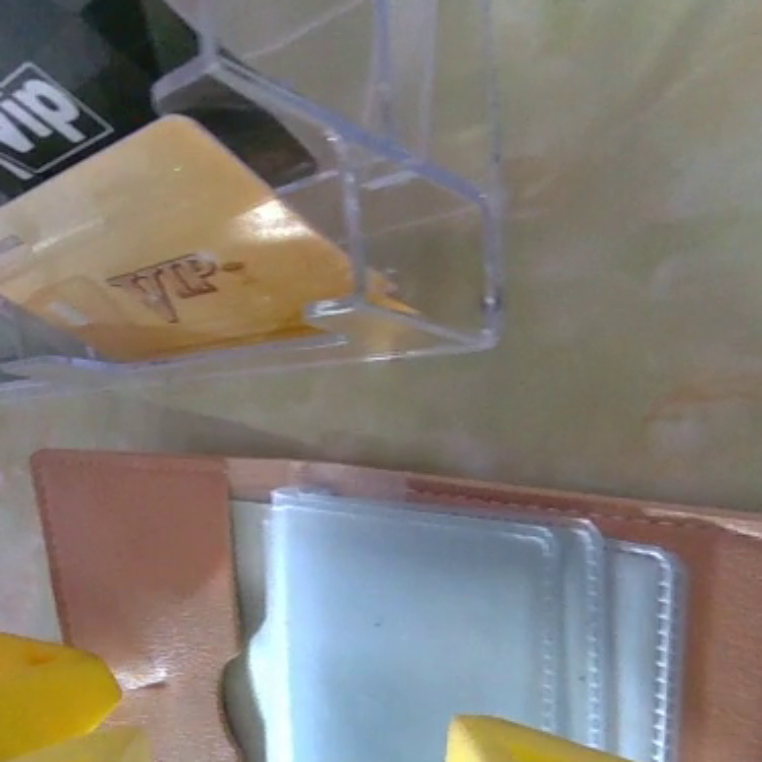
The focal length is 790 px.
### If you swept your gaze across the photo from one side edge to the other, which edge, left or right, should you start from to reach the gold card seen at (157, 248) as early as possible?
Left

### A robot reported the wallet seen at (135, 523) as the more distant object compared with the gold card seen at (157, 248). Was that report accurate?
Yes

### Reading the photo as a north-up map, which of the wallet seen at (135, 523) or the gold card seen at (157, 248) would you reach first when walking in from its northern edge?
The gold card

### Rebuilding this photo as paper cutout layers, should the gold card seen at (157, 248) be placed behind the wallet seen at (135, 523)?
No

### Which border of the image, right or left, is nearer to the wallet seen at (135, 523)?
Left

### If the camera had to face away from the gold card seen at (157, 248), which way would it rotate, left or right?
Right

